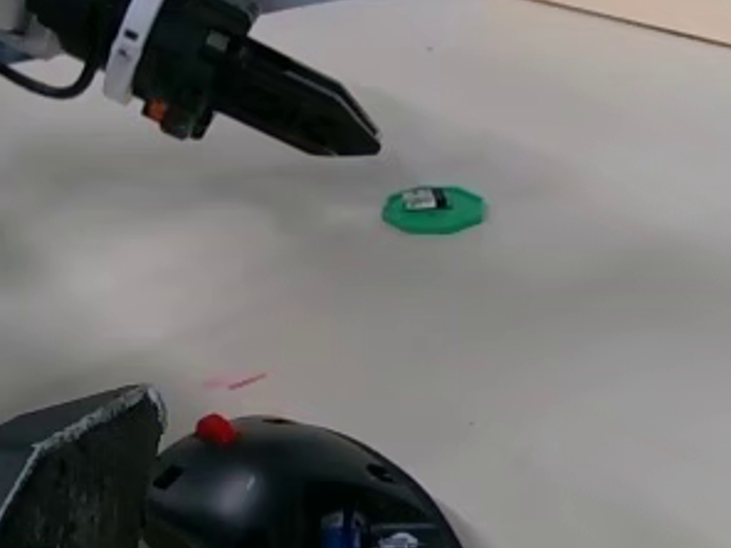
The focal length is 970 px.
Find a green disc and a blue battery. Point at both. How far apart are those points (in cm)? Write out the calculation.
Green disc: at (426, 208), depth ~ 43.5 cm
Blue battery: at (342, 529), depth ~ 23.1 cm
Difference across the image ~ 11.1 cm
Depth difference = 43.5 - 23.1 = 20.4 cm
Distance = sqrt(difference across the image**2 + depth difference**2) = sqrt(11.1**2 + 20.4**2) = 23.2 cm
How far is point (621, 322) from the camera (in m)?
0.356
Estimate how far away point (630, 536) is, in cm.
25.8
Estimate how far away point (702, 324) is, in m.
0.352
